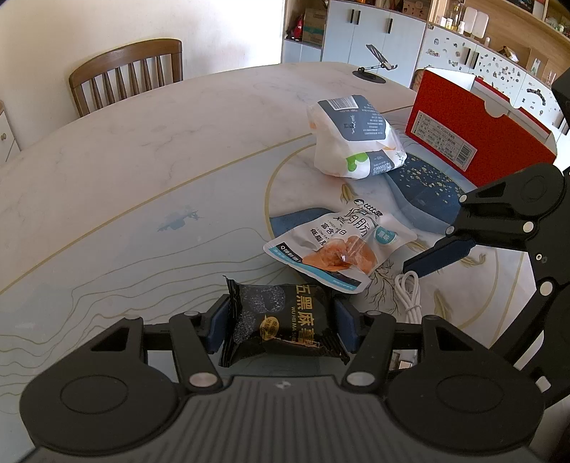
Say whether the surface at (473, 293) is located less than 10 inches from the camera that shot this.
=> yep
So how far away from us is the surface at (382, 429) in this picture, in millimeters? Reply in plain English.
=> Along the camera's viewing axis, the surface at (382, 429) is 39 millimeters out.
